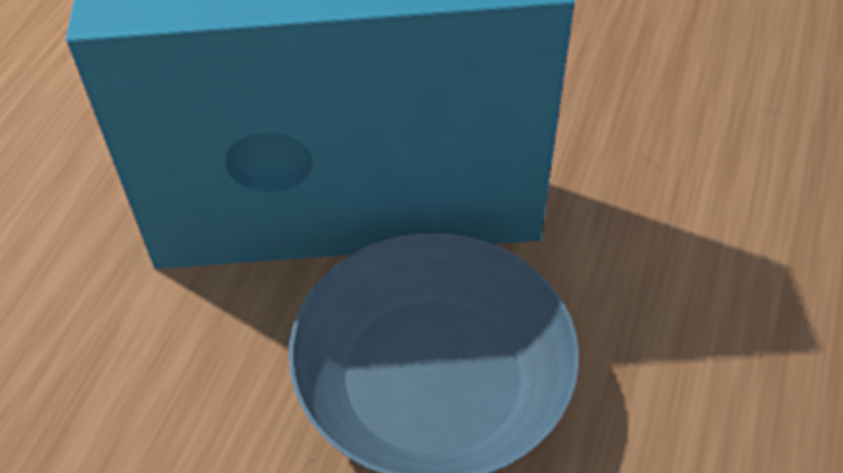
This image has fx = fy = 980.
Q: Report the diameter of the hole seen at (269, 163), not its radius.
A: ~32 millimeters
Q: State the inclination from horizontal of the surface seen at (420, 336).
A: ~0°
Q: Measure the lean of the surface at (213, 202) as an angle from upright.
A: ~0°
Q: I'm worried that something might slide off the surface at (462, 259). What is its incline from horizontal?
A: ~52°
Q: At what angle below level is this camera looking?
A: ~52°
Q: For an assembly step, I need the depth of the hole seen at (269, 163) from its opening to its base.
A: ~7 millimeters
